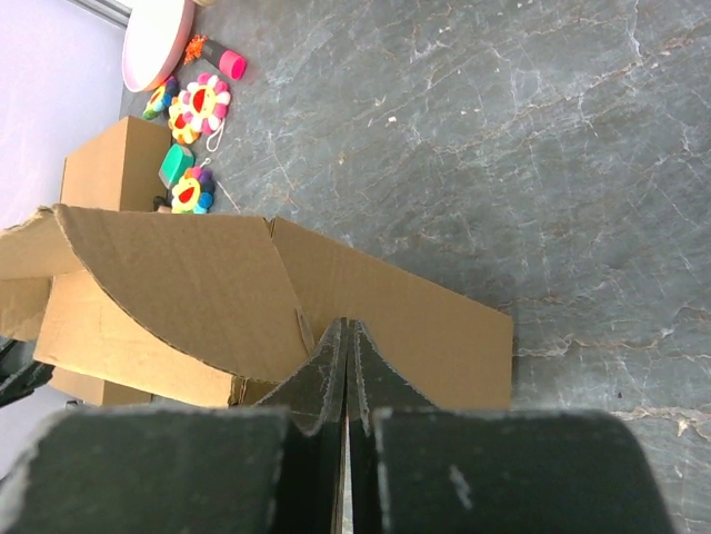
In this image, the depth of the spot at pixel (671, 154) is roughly 8.9 in.
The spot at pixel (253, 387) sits 5.4 in from the camera.
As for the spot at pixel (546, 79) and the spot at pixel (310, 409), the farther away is the spot at pixel (546, 79).
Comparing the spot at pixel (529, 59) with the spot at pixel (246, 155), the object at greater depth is the spot at pixel (246, 155).
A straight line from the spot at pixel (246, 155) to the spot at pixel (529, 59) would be 12.2 in long.
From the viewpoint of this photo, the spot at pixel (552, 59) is 10.8 in away.
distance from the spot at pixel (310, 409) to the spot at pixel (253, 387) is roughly 2.6 in
